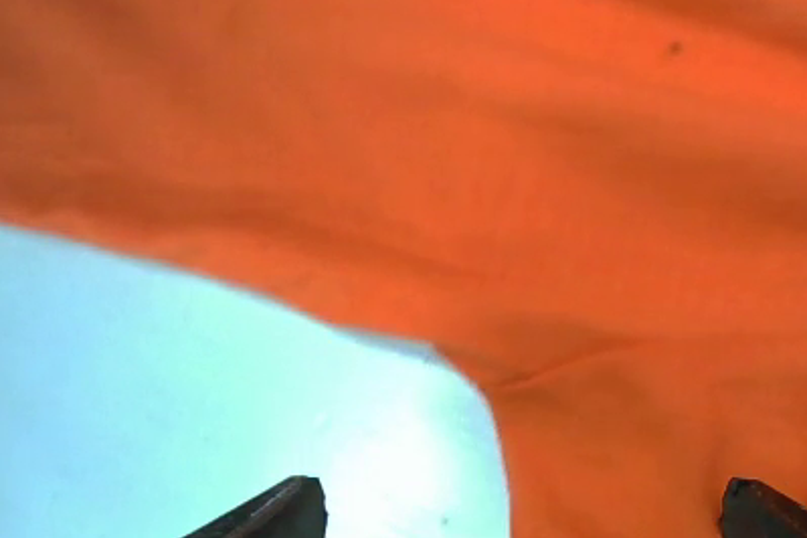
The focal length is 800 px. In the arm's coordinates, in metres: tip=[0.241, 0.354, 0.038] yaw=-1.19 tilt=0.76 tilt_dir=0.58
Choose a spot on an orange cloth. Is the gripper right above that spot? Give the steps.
Orange cloth: at (731, 217)
Where the gripper would land: (550, 458)
Error right in the picture ~ 0.039 m
Error up in the picture ~ 0.053 m
Picture right, in the arm's axes = (cos(yaw), sin(yaw)) = (cos(-1.19), sin(-1.19)) = (0.372, -0.928)
Picture up, in the arm's axes = (-sin(yaw), cos(yaw)) = (0.928, 0.372)
Move = error right * picture right + error up * picture up = 0.039 * (0.372, -0.928) + 0.053 * (0.928, 0.372) = (0.064, -0.016) m
Goal = tip + move = (0.241, 0.354) + (0.064, -0.016) = (0.305, 0.338) m
Length of the move = sqrt(0.064**2 + (-0.016)**2) = 0.066 m
Lined up (within 0.02 m)? 0.066 >= 0.02, so no
